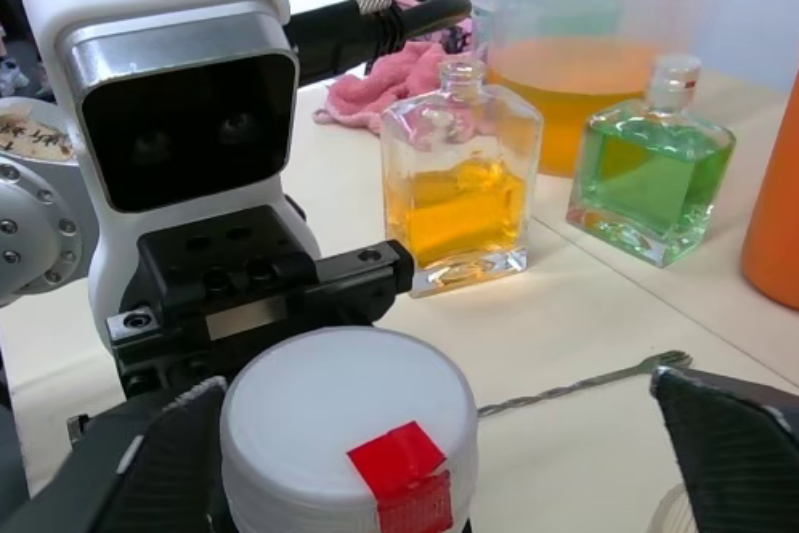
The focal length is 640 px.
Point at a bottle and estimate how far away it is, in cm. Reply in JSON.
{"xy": [653, 161], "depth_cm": 42.0}
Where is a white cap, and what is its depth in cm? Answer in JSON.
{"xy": [328, 390], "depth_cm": 9.6}
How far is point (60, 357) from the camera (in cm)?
38.8
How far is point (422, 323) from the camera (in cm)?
41.2
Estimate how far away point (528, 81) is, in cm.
52.3
